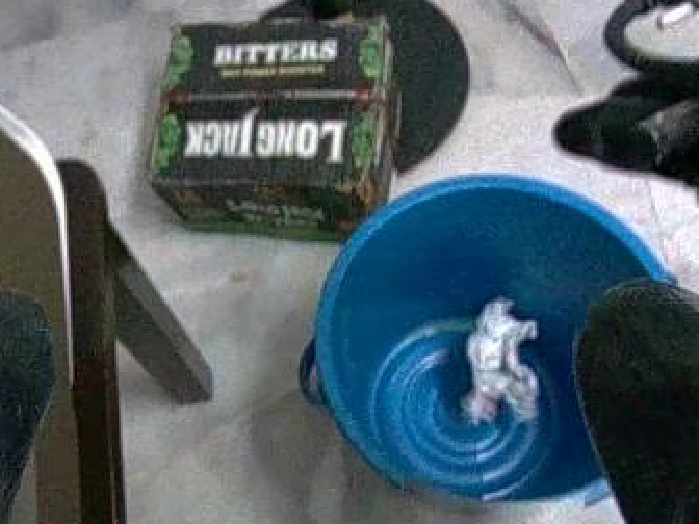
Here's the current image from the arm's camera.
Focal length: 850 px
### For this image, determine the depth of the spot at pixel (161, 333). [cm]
From the viewpoint of this photo, the spot at pixel (161, 333) is 68.8 centimetres away.

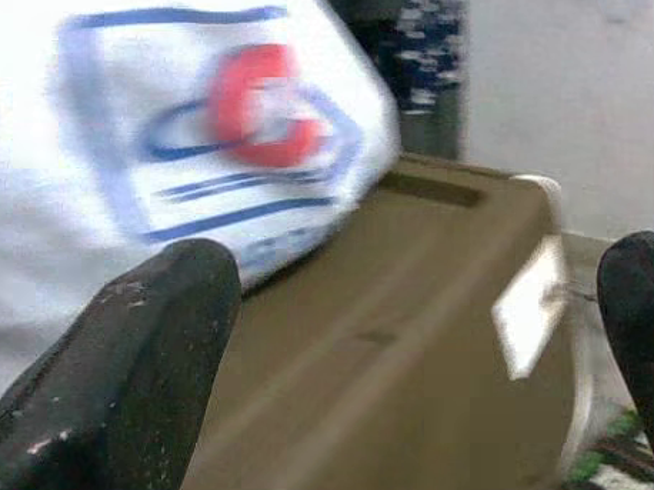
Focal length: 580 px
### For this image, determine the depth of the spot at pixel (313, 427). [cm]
From the viewpoint of this photo, the spot at pixel (313, 427) is 23.0 centimetres away.

